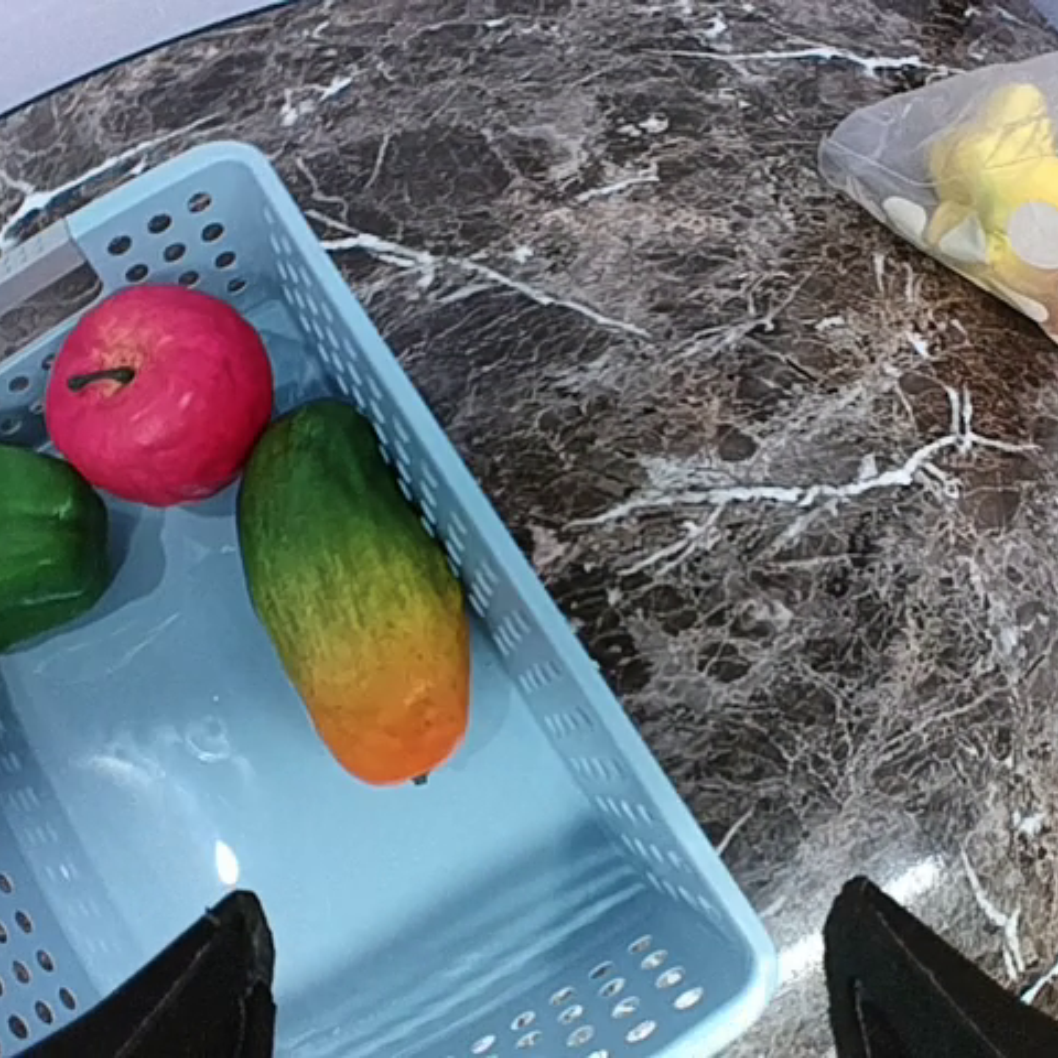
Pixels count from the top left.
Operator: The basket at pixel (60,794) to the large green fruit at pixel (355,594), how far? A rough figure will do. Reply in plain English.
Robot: Around 14 cm, point to point.
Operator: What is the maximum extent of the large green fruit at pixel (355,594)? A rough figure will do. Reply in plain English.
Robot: Estimated 11 cm.
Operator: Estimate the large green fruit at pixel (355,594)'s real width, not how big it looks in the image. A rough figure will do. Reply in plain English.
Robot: 5 cm or so.
